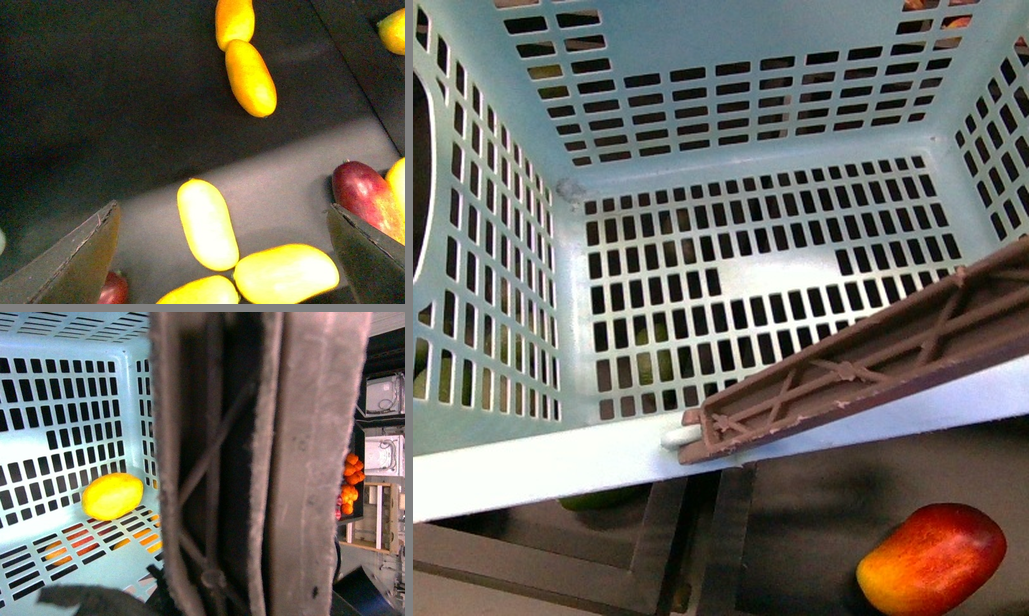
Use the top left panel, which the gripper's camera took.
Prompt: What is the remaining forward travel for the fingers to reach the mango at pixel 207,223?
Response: Still 139mm.

